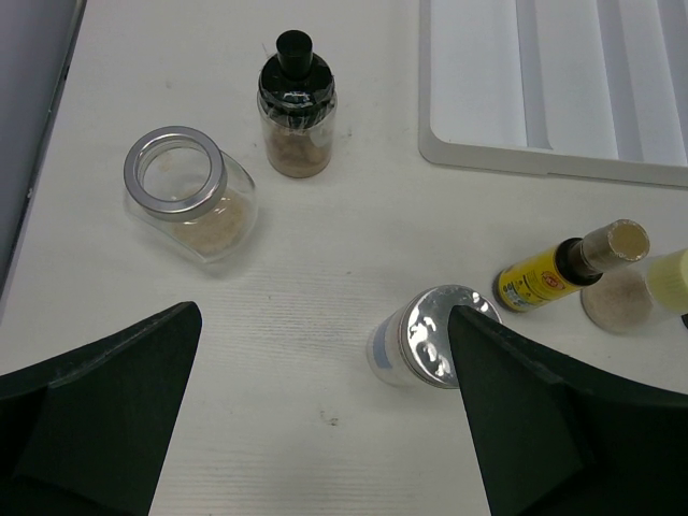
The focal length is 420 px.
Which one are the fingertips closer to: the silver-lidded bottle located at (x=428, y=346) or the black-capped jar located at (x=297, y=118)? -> silver-lidded bottle
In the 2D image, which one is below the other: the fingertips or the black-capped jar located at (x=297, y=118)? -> the fingertips
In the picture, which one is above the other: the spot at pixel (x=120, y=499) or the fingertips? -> the fingertips
